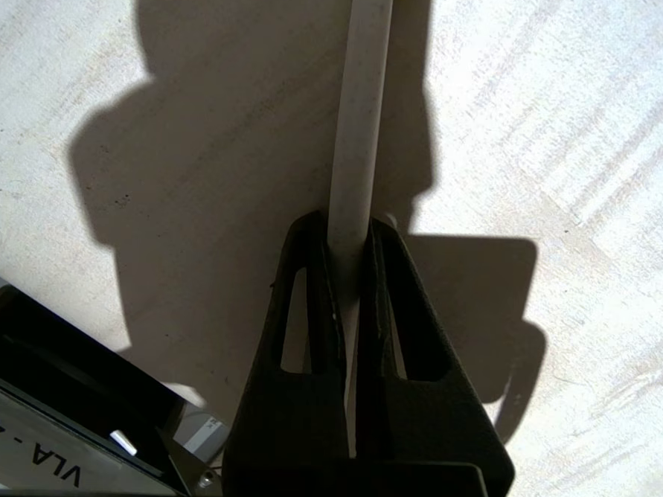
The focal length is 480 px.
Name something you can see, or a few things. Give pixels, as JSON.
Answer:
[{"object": "toothbrush", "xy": [359, 117]}]

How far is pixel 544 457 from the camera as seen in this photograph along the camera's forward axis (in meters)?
0.138

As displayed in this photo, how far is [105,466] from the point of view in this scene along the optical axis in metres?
0.251

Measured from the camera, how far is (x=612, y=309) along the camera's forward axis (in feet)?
0.374

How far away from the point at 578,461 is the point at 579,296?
0.056 meters

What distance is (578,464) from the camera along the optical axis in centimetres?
13.9

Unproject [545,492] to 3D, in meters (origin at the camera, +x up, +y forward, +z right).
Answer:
(-0.071, 0.144, 0.062)

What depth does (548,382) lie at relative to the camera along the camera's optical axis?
12.6 centimetres

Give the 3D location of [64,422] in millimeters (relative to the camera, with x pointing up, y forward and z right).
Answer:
(-95, 252, -145)

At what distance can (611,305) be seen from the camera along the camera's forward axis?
113mm

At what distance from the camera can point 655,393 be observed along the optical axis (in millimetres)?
127

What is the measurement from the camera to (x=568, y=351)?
12.0cm
